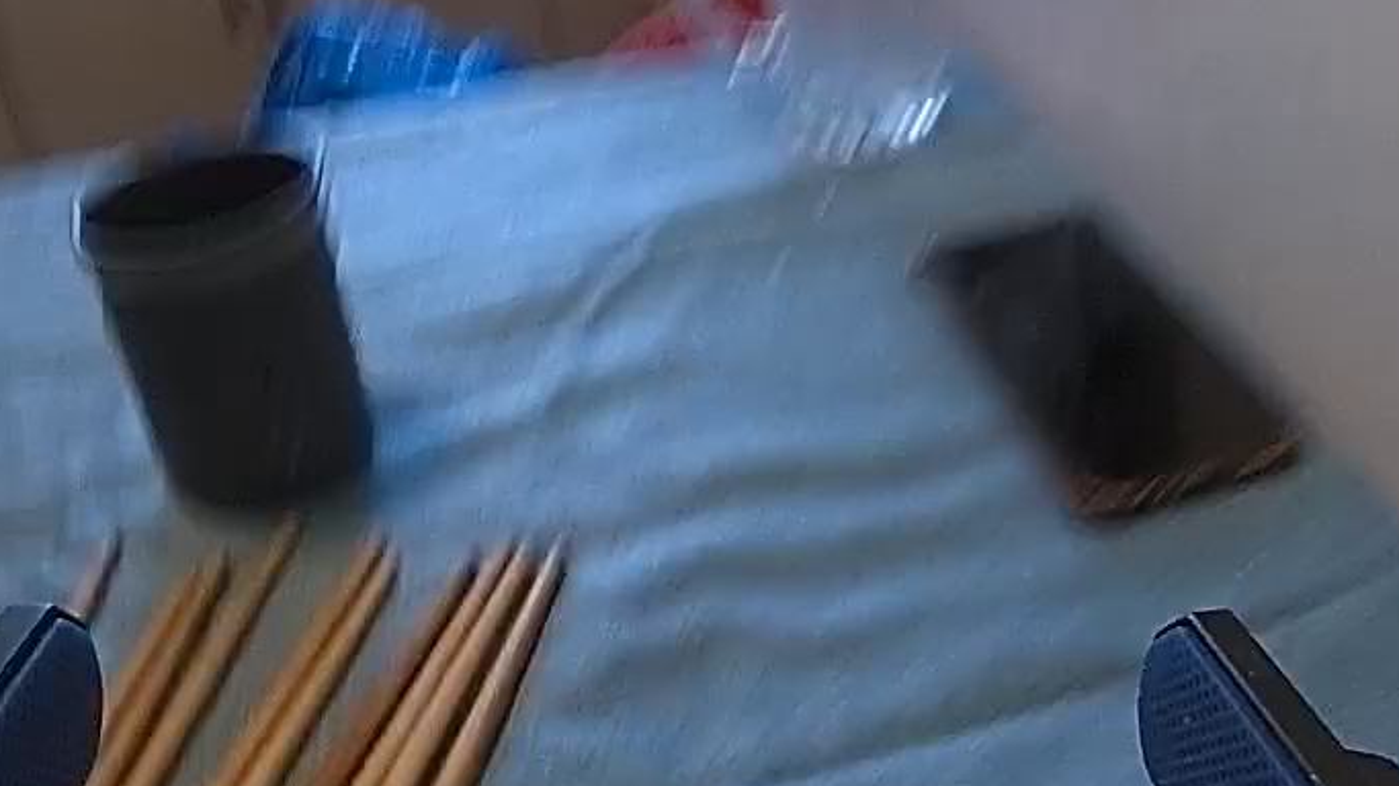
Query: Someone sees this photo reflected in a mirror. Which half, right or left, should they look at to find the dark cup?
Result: right
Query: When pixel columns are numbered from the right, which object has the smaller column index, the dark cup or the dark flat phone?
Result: the dark flat phone
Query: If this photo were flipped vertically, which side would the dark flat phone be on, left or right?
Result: right
